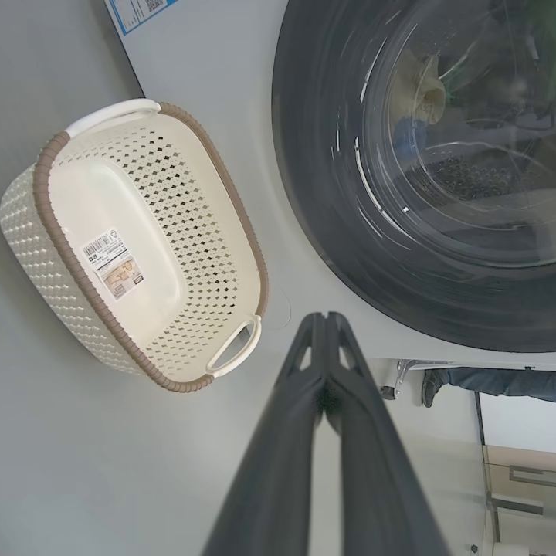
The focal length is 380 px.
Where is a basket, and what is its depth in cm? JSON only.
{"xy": [126, 226], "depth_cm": 51.1}
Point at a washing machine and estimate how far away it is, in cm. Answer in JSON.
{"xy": [524, 164], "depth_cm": 42.3}
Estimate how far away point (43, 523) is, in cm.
39.9
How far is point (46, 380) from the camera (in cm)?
41.5
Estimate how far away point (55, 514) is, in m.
0.41
